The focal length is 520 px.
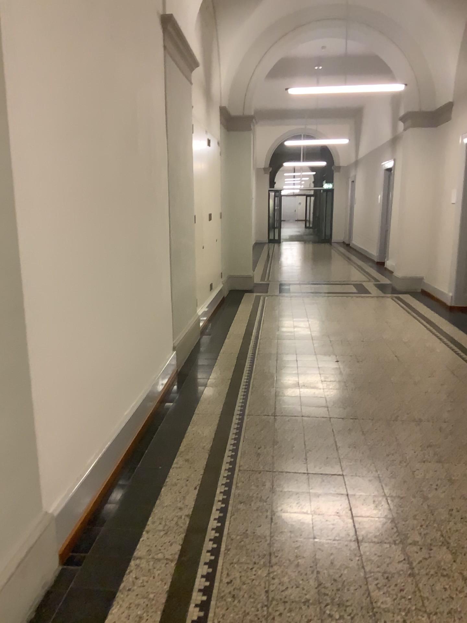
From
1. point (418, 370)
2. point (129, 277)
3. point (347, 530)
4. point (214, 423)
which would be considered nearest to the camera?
point (347, 530)

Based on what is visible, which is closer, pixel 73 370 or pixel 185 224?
pixel 73 370

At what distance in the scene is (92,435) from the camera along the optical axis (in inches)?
107

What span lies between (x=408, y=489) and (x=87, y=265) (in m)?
2.07

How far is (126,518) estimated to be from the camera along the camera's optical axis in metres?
2.53

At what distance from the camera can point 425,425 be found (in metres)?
3.58

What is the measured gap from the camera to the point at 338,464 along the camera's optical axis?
3.04 metres

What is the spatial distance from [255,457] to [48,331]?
1.59 metres

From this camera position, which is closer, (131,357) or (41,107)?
(41,107)

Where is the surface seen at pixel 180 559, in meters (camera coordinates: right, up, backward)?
(-0.23, -1.10, -2.23)

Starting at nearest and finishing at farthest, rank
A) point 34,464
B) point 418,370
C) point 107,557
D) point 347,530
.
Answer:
1. point 34,464
2. point 107,557
3. point 347,530
4. point 418,370

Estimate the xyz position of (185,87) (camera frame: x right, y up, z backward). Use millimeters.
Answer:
(-449, 2042, -4852)

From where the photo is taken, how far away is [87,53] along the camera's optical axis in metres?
2.54

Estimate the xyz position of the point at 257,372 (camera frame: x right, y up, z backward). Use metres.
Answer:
(0.23, -0.62, -4.69)

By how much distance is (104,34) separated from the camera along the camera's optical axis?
9.13 ft

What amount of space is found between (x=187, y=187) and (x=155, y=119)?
1048 mm

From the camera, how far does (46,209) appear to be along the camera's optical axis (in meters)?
2.11

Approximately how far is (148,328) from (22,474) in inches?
81.4

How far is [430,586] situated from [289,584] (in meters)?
0.57

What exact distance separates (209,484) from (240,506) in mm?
277

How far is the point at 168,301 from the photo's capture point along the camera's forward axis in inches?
175

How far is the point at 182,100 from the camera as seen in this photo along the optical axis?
15.6 ft

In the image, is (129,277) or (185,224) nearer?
(129,277)
